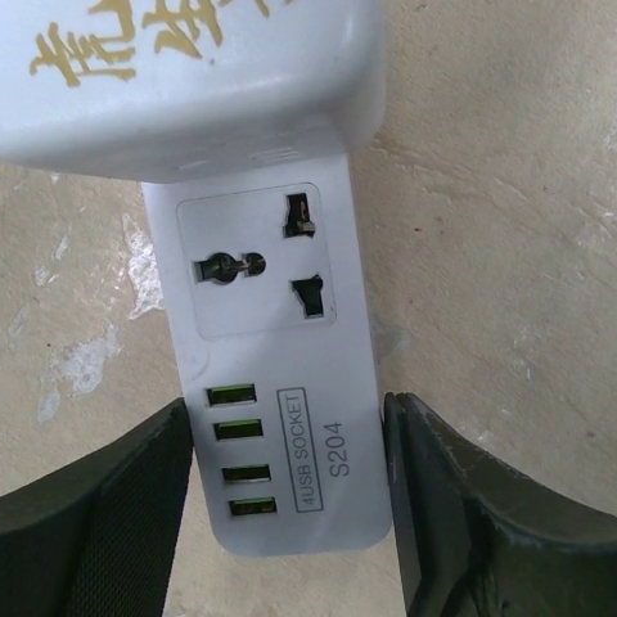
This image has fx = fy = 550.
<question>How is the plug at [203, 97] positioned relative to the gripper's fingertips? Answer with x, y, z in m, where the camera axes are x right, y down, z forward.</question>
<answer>(-0.007, -0.050, -0.083)</answer>
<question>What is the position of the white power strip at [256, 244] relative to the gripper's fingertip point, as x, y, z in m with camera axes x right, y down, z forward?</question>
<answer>(-0.008, -0.040, -0.022)</answer>
